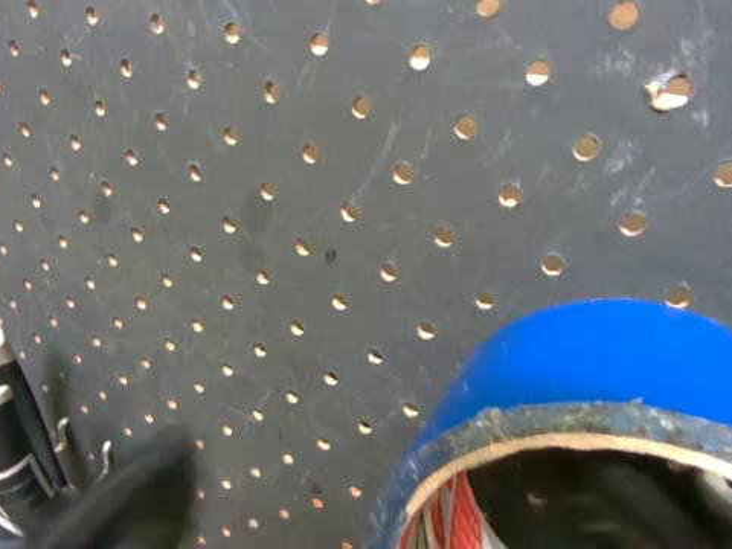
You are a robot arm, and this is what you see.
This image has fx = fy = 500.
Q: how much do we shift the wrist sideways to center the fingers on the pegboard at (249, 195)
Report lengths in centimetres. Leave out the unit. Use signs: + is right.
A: -3.7
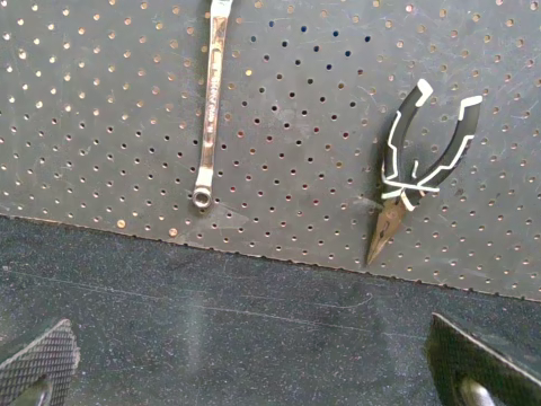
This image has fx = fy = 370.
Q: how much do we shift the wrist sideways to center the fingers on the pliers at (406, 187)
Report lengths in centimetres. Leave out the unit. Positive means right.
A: 11.9
